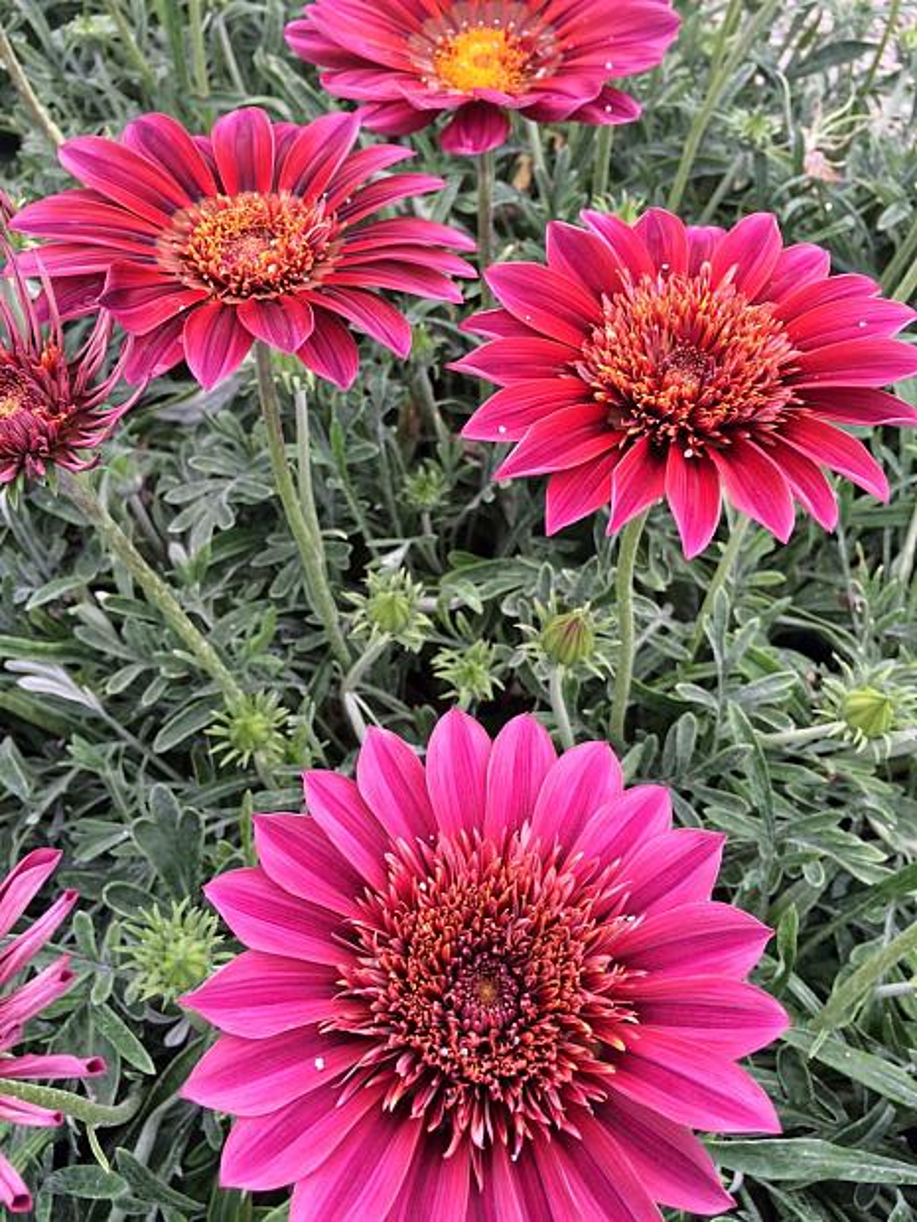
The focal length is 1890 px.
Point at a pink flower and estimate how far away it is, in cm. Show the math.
Location: (243, 243)
Edge pixels: (14, 223), (472, 271)
Size in the image = sqrt((472 - 14)^2 + (271 - 223)^2) = 461 px
True size ≈ 7.9 cm
Depth = focal length * true size / size in the image = 1890 * 7.9 / 461 = 32.4 cm
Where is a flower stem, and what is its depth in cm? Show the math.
Location: (298, 507)
Edge pixels: (259, 341), (346, 669)
Size in the image = sqrt((346 - 259)^2 + (669 - 341)^2) = 339 px
True size ≈ 6.1 cm
Depth = focal length * true size / size in the image = 1890 * 6.1 / 339 = 34.0 cm
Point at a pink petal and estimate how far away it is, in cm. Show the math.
Location: (269, 1071)
Edge pixels: (182, 1090), (363, 1049)
Size in the image = sqrt((363 - 182)^2 + (1090 - 1049)^2) = 186 px
True size ≈ 2.5 cm
Depth = focal length * true size / size in the image = 1890 * 2.5 / 186 = 25.4 cm
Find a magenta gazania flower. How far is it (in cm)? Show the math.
Location: (480, 990)
Edge pixels: (196, 990), (775, 1002)
Size in the image = sqrt((775 - 196)^2 + (1002 - 990)^2) = 579 px
True size ≈ 8.1 cm
Depth = focal length * true size / size in the image = 1890 * 8.1 / 579 = 26.4 cm
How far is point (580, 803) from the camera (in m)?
0.277
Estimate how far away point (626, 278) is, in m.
0.308
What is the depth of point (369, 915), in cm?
27.1
